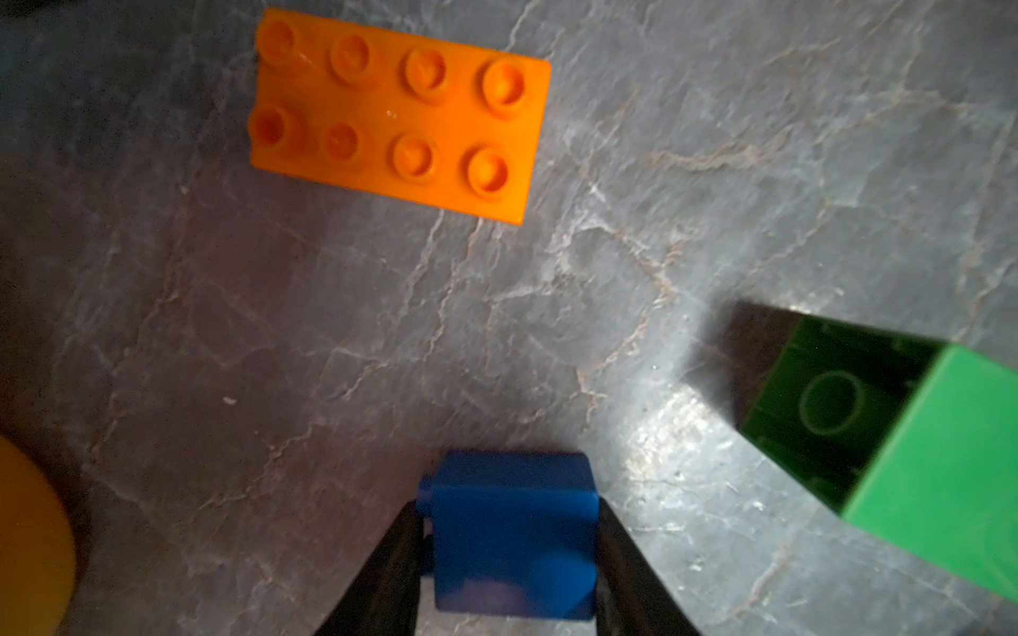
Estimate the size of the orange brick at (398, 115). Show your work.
Physical size ≈ 6.3 cm
Edges: (257, 88), (537, 143)
Apparent size = sqrt((537 - 257)^2 + (143 - 88)^2) = 285 px
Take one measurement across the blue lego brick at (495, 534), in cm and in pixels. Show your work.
Physical size ≈ 3.7 cm
Edges: (434, 534), (595, 536)
Apparent size = sqrt((595 - 434)^2 + (536 - 534)^2) = 161 px
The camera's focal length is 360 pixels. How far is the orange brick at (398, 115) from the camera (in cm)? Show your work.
Distance = focal length * physical size / apparent size = 360 * 6.3 / 285 = 8.0 cm
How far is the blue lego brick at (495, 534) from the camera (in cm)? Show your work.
Distance = focal length * physical size / apparent size = 360 * 3.7 / 161 = 8.3 cm
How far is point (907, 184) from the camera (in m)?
0.081
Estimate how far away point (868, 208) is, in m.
0.082
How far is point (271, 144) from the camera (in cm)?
7.7
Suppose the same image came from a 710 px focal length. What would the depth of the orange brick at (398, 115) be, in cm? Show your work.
Distance = focal length * physical size / apparent size = 710 * 6.3 / 285 = 15.7 cm
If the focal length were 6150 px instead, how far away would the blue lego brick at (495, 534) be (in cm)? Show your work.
Distance = focal length * physical size / apparent size = 6150 * 3.7 / 161 = 141.3 cm
